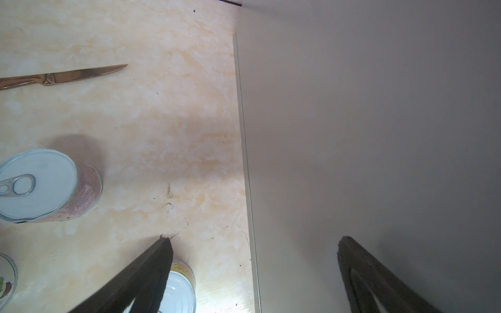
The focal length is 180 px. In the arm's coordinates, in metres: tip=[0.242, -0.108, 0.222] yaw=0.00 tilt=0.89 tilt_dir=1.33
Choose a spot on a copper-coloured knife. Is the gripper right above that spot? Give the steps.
Copper-coloured knife: at (62, 77)
Where the gripper would land: (213, 234)
Gap right in the picture ≈ -0.262 m
Gap up in the picture ≈ 0.221 m
Picture right, in the arm's axes = (cos(yaw), sin(yaw)) = (cos(0.00), sin(0.00)) = (1.000, 0.000)
Picture up, in the arm's axes = (-sin(yaw), cos(yaw)) = (0.000, 1.000)
Move = gap right × picture right + gap up × picture up = -0.262 × (1.000, 0.000) + 0.221 × (0.000, 1.000) = (-0.262, 0.221) m
Goal = tip + move = (0.242, -0.108) + (-0.262, 0.221) = (-0.020, 0.113) m
Distance to move = √((-0.262)² + 0.221²) = 0.343 m
Lined up (within 0.02 m)? 0.343 ≥ 0.02, so no
